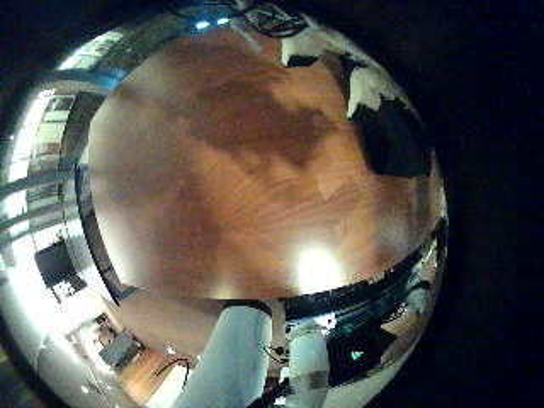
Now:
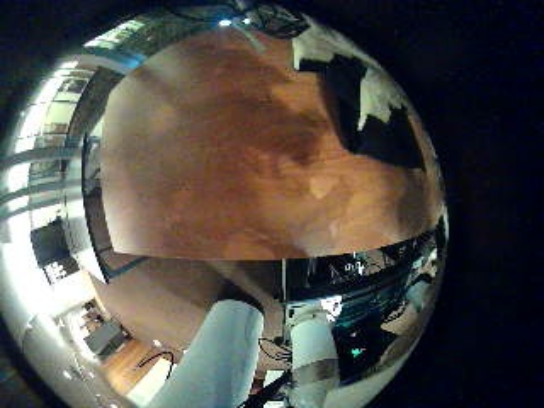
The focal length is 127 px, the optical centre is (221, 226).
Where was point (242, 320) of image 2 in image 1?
[250, 325]
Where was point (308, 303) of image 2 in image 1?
[303, 321]
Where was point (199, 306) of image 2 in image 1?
[210, 313]
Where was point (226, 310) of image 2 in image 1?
[235, 316]
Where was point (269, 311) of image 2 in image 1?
[277, 314]
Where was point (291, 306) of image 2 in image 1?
[287, 325]
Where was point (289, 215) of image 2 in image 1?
[274, 264]
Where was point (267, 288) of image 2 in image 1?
hidden
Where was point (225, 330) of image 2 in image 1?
[234, 337]
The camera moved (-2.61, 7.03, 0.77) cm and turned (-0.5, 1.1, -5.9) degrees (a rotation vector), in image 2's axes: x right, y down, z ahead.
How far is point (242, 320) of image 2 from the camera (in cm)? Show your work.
Same point in image 1: (250, 325)
Lens distortion: too large to triangulate
Depth ≈ 79.7 cm
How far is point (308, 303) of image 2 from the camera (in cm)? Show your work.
Same point in image 1: (303, 321)
Lens distortion: too large to triangulate
Depth ≈ 20.7 cm
